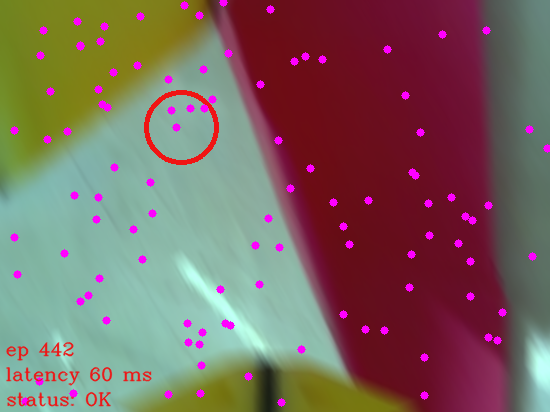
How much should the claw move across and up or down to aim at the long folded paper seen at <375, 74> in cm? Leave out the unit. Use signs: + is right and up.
(1.9, 4.0)
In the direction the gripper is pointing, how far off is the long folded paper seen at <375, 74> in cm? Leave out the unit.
3.7
